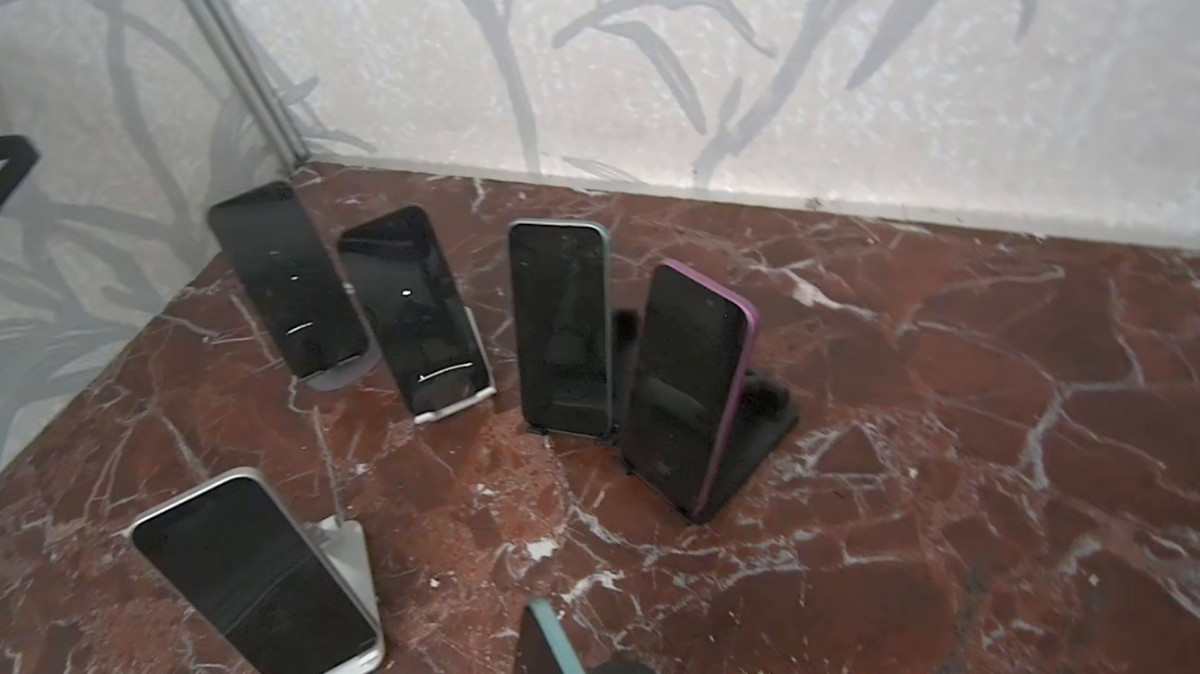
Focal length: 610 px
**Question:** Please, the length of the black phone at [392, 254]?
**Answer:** 14.9cm

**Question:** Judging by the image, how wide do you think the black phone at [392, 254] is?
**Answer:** 7.0cm

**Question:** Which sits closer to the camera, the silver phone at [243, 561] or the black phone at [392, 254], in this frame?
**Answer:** The silver phone

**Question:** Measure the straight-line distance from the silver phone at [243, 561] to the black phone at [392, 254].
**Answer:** 21.8cm

